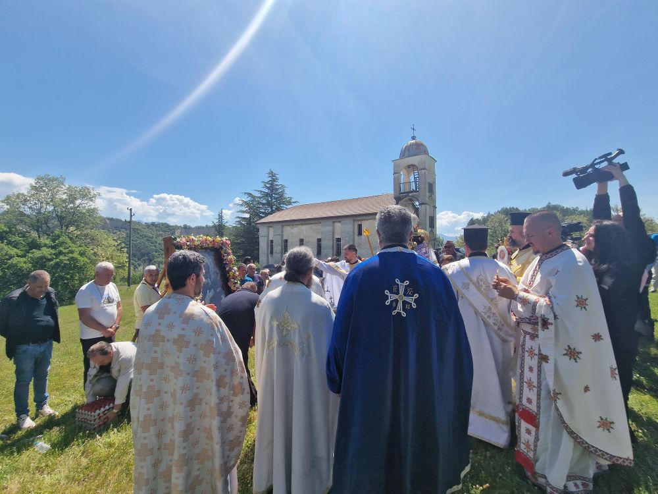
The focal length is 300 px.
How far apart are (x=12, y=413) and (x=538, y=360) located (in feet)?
24.8

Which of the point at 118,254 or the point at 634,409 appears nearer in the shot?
the point at 634,409

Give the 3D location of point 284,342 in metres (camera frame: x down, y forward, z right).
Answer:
(0.85, 2.63, -0.40)

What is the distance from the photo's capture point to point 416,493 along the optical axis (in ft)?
6.89

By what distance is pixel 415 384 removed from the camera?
6.92ft

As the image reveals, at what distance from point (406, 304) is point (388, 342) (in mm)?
298

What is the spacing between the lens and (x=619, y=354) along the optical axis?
3154 millimetres

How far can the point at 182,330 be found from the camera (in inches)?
90.0

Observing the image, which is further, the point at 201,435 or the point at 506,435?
the point at 506,435

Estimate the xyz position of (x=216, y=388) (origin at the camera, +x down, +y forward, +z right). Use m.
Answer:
(1.13, 2.35, -0.89)

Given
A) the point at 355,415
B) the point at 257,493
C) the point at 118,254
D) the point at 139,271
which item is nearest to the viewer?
the point at 355,415

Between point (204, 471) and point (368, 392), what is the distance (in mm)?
1575

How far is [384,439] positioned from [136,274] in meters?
45.7

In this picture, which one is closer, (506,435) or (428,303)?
(428,303)

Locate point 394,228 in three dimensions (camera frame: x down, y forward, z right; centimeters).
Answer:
(-15, 232, 51)

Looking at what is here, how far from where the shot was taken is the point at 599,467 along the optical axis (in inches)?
112

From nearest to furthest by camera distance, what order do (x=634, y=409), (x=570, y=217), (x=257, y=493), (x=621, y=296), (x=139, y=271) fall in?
(x=257, y=493), (x=621, y=296), (x=634, y=409), (x=139, y=271), (x=570, y=217)

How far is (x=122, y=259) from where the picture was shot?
1540 inches

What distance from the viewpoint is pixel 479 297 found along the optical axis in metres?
3.51

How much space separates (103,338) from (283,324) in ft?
13.6

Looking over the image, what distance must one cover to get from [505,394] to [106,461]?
4.68 meters

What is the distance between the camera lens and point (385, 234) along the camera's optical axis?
92.4 inches

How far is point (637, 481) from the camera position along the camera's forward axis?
2725mm
